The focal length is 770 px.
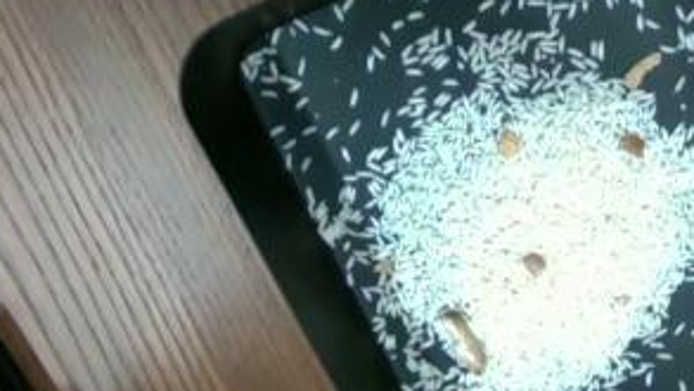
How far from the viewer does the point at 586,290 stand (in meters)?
0.31

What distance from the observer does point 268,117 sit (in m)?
0.30

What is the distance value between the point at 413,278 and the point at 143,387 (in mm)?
136

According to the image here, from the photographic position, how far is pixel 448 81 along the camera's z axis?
28.7cm

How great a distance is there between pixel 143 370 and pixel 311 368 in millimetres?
76

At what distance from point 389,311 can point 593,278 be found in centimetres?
8.5

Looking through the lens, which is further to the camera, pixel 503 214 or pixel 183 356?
pixel 183 356

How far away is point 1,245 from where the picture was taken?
1.135 feet

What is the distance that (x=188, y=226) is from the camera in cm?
33.0

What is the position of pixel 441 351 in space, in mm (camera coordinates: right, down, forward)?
(41, 66, 327)

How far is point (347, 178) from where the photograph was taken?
0.31 metres

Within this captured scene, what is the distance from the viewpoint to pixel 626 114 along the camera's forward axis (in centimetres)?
28.0

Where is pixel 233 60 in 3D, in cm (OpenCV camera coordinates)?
(-4.2, -5.2, 29.8)

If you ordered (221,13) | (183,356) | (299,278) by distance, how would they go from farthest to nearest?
(183,356)
(299,278)
(221,13)

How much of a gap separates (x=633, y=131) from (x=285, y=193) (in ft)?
0.45

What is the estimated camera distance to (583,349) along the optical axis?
0.32 meters

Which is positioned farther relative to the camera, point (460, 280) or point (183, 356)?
point (183, 356)

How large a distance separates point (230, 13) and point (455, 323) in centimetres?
15.4

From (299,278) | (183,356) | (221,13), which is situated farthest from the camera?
(183,356)

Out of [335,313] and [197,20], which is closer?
[197,20]

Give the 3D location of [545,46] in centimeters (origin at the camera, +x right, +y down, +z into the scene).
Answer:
(7.4, -5.5, 27.7)

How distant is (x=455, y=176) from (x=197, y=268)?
0.386 feet

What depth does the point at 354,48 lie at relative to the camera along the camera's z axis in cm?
28.9
